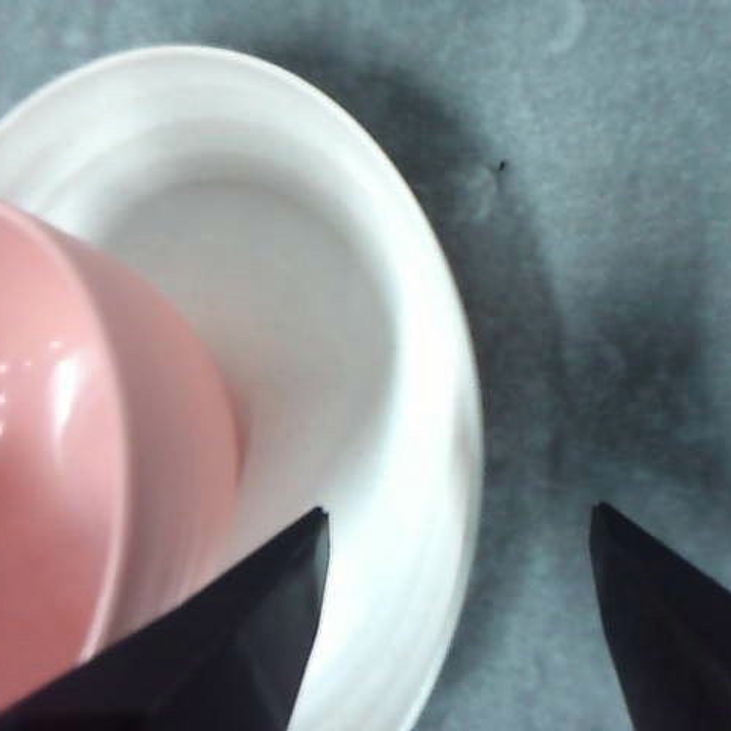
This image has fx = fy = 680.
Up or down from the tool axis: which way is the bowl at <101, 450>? down
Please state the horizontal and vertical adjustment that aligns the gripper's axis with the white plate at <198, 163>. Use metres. 0.073 metres left, 0.055 metres up
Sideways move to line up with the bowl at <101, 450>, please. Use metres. 0.102 metres left
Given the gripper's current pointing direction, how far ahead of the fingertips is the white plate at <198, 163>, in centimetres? 9.6 centimetres
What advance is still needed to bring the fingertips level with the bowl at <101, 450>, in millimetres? 71 millimetres
